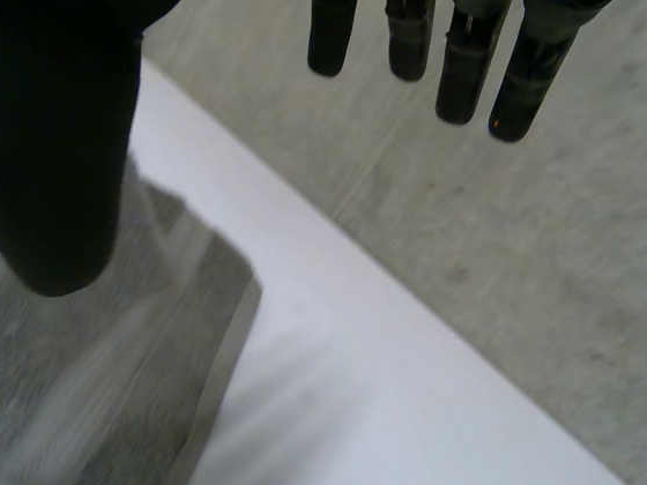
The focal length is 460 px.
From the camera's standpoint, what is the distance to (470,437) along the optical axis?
54.8 cm

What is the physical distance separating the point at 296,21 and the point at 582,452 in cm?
76.5

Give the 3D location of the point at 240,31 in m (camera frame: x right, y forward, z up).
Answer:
(-0.145, 0.791, 0.371)

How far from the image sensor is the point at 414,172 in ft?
2.225

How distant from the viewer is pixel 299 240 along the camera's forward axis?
654mm

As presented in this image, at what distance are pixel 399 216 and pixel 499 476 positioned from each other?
365mm

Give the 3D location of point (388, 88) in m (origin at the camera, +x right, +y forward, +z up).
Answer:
(0.098, 0.679, 0.231)

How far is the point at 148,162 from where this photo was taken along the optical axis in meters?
0.632

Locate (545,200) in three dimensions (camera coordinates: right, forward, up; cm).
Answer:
(29.3, 59.8, 5.6)

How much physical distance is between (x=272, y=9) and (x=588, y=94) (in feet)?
1.654

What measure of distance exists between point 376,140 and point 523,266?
28.1 centimetres

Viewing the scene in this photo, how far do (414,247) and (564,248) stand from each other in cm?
20.3

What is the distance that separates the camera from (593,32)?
0.543 meters

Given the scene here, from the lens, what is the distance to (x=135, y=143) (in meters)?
0.654

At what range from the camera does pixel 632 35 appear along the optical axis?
52.6cm

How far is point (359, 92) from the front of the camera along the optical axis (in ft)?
2.301

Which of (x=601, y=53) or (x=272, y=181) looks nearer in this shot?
(x=601, y=53)

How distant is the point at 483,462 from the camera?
52.7cm

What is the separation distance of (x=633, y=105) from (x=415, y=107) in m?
0.270

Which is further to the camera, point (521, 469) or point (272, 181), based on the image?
point (272, 181)
